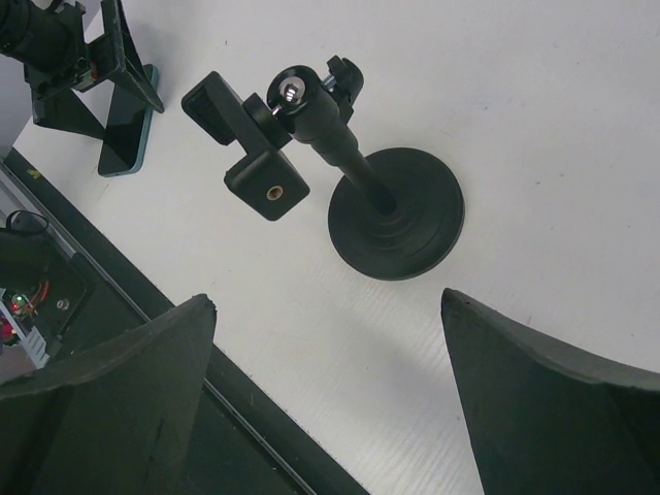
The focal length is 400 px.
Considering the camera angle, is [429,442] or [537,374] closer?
[537,374]

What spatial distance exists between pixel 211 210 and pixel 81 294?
18.6cm

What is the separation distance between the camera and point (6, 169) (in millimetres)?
606

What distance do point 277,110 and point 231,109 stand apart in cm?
2.0

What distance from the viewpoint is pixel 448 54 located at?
35.1cm

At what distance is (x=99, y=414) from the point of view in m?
0.075

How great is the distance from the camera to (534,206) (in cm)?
29.2

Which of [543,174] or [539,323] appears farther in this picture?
[543,174]

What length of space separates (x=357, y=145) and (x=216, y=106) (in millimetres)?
82

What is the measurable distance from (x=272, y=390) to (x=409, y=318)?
0.131 m

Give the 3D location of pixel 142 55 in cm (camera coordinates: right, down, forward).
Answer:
(-25.2, -26.4, 53.2)

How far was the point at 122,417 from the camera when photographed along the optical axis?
0.275ft

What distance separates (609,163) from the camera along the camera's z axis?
0.279m

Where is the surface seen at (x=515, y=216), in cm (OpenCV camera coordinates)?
(13.6, -2.7, 29.6)

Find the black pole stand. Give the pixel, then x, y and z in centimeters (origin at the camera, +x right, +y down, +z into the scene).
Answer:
[398, 227], at (5.2, -2.0, 31.1)

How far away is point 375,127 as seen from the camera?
14.23 inches

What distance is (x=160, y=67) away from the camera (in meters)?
0.509

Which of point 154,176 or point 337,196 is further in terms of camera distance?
point 154,176
